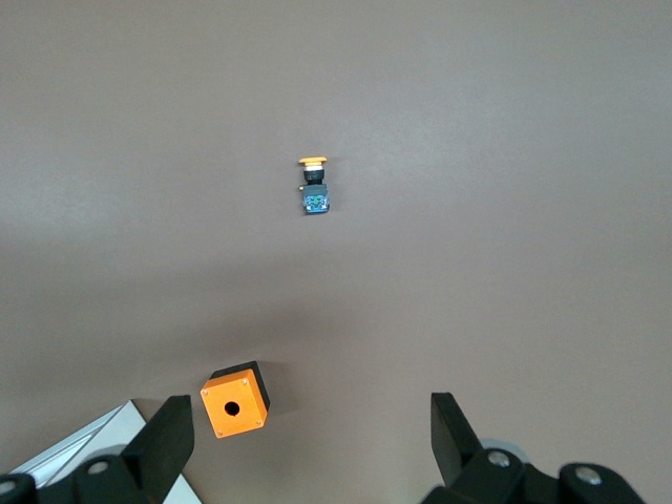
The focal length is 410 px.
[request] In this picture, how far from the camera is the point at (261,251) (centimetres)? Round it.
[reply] 61 cm
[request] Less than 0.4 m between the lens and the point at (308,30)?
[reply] nope
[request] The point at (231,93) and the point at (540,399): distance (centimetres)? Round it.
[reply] 66 cm
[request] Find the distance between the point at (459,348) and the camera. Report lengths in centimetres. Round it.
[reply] 63 cm
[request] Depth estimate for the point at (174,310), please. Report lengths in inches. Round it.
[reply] 24 in
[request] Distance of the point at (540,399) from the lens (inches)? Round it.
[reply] 25 in
